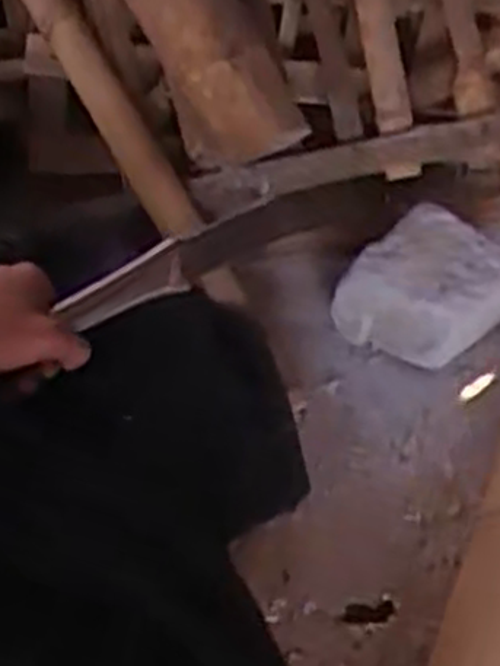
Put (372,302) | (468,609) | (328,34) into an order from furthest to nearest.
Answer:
1. (328,34)
2. (372,302)
3. (468,609)

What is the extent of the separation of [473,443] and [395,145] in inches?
11.09

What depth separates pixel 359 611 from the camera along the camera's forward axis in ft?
2.699

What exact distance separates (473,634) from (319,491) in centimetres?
18.9

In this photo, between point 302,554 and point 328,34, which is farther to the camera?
point 328,34

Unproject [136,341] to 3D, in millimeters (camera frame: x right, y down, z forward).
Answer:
(-81, 7, 746)

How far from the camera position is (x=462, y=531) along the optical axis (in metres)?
0.867

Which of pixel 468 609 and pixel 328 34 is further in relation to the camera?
pixel 328 34

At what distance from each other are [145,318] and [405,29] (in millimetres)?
504

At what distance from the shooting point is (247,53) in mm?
892

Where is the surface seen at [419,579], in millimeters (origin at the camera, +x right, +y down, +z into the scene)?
(134, 197, 844)

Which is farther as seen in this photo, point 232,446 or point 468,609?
point 232,446

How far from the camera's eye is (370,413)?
925 millimetres

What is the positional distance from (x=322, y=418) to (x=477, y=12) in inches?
17.79

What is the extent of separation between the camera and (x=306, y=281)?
0.992m

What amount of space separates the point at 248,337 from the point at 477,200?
0.338 metres

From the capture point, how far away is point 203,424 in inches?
30.76

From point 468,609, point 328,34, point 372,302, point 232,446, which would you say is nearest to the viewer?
point 468,609

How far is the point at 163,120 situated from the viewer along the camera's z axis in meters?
0.995

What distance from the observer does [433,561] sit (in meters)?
0.854

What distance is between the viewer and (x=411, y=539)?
0.859 meters

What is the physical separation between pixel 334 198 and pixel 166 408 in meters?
0.333

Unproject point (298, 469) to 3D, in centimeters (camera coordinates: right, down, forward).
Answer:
(3.9, 11.4, 87.2)
